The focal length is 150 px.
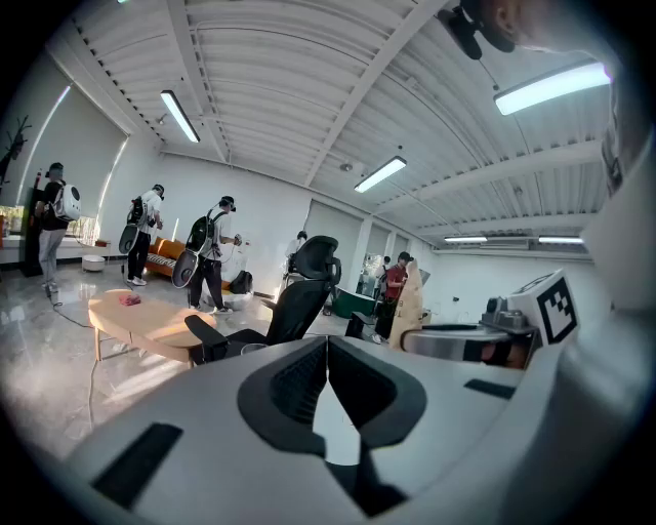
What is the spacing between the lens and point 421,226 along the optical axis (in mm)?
4151

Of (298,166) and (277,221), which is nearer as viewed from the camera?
(298,166)

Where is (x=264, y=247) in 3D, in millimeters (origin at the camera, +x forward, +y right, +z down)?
(3290, -1400, -312)

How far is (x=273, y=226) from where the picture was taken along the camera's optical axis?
3.324 metres

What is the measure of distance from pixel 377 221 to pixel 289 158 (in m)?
2.809

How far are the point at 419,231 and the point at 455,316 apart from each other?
116.59 inches

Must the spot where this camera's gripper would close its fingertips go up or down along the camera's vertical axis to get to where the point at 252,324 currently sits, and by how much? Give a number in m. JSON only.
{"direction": "down", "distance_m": 0.858}

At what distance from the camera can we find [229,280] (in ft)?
8.401

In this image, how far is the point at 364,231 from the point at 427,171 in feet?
7.534

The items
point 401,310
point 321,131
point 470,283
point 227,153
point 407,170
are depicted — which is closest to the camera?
point 401,310

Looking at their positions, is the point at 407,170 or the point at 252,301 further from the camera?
the point at 252,301

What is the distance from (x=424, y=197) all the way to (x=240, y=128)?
11.443 feet

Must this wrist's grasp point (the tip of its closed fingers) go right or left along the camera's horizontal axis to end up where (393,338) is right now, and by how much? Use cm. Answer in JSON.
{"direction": "right", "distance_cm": 6.5}

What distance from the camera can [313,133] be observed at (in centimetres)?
190.2

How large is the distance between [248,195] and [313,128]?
2.055m

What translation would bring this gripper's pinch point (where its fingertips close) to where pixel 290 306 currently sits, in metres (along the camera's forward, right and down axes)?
(0.366, -0.127, 0.089)

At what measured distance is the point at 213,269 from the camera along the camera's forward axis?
5.609ft

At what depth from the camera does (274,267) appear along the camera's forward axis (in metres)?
3.381

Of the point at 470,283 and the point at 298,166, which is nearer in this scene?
the point at 298,166

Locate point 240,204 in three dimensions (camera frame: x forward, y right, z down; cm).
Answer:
(303.5, -193.1, -126.1)

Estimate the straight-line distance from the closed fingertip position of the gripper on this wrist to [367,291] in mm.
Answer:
4447

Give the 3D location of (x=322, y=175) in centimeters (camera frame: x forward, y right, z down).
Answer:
(304.1, -11.9, -182.8)

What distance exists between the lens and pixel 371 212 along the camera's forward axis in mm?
3854

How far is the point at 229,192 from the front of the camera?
114.90 inches

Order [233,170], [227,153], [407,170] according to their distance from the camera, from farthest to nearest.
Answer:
[233,170] → [227,153] → [407,170]

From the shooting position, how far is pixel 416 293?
0.515 feet

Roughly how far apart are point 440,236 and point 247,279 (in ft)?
17.363
